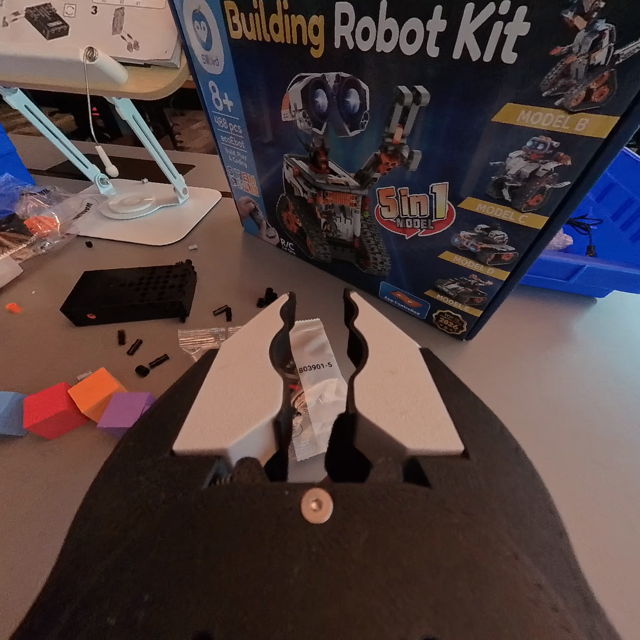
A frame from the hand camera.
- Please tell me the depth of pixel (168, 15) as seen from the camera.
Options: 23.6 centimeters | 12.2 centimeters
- 23.6 centimeters
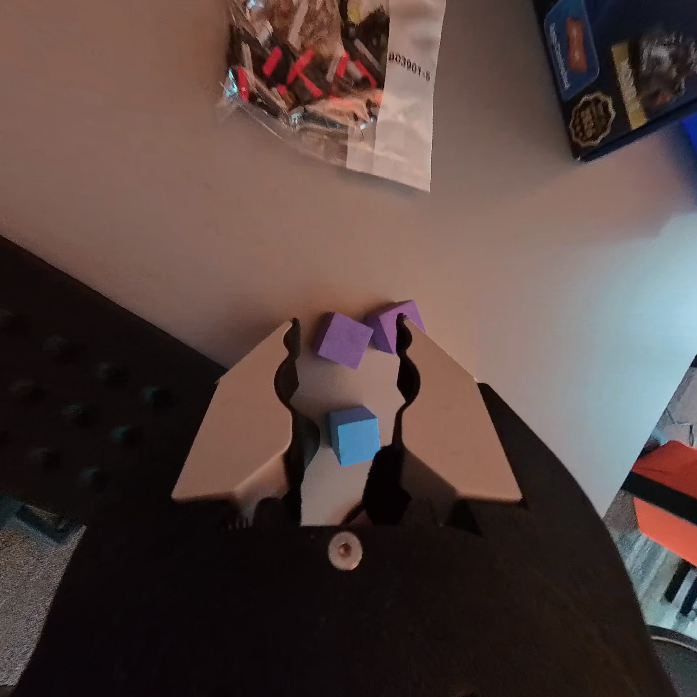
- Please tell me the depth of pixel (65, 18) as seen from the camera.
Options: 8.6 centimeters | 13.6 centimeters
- 13.6 centimeters
